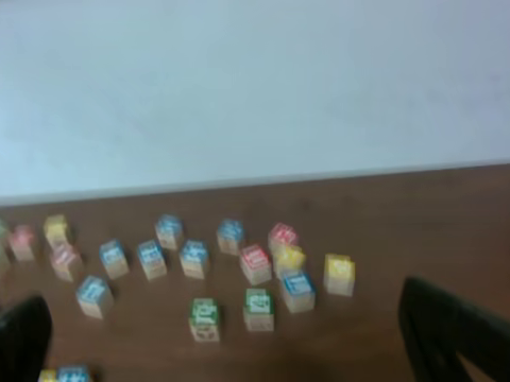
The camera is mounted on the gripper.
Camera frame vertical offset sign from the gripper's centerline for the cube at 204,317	down
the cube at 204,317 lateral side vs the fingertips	left
